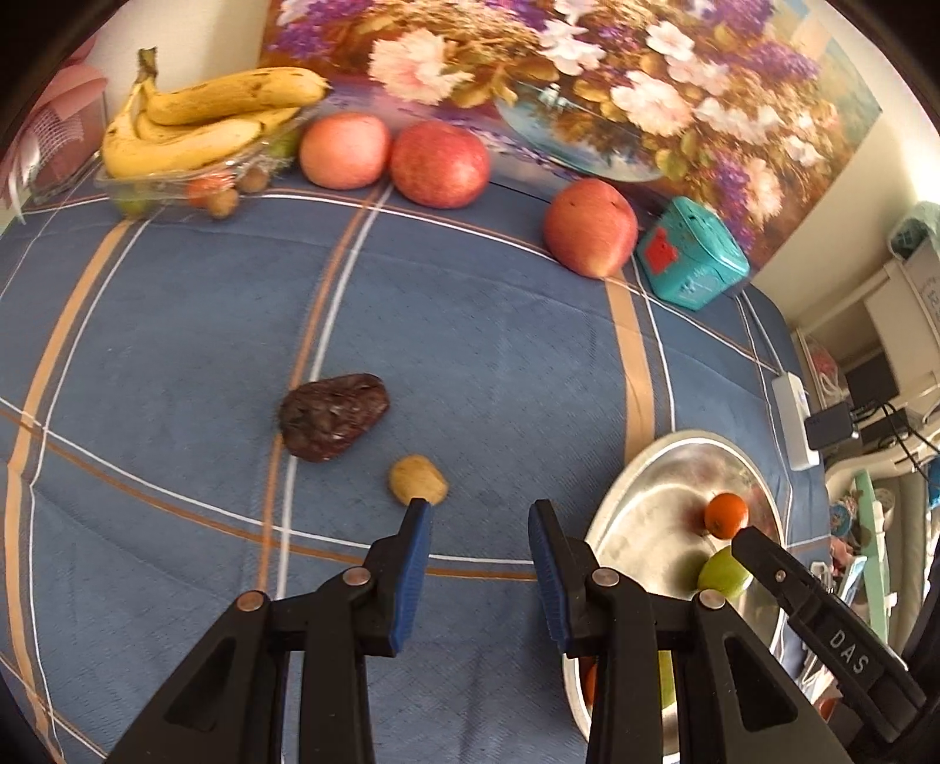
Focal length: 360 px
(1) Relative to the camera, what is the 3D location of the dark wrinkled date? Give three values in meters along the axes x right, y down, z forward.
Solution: (-0.066, 0.002, 0.145)
